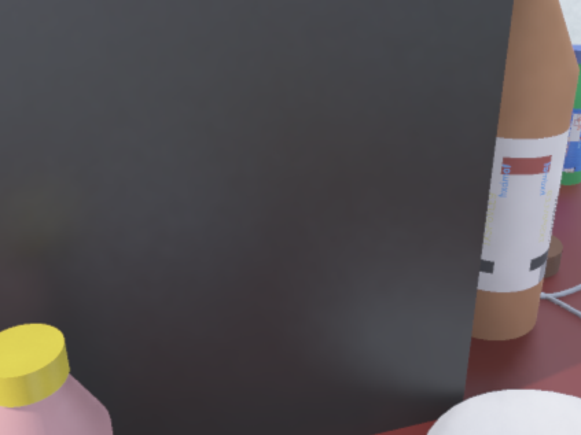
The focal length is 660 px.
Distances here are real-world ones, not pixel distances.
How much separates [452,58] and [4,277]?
0.721 ft

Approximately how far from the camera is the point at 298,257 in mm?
323

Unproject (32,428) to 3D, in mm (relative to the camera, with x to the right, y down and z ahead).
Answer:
(-91, 74, 238)

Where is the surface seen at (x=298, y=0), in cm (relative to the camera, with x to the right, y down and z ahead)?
(0.3, -8.9, 26.7)

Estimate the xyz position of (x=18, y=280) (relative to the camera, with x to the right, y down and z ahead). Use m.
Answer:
(-0.117, 0.027, 0.287)

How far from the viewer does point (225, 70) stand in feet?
0.890

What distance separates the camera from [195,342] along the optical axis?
328mm

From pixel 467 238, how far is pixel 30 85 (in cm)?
22.4

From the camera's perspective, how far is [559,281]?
0.533 metres

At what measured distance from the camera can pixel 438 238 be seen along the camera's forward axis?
1.123 ft

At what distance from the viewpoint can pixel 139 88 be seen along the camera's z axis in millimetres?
265

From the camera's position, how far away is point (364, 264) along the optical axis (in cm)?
33.6

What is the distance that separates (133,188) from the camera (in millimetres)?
283

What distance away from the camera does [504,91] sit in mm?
389
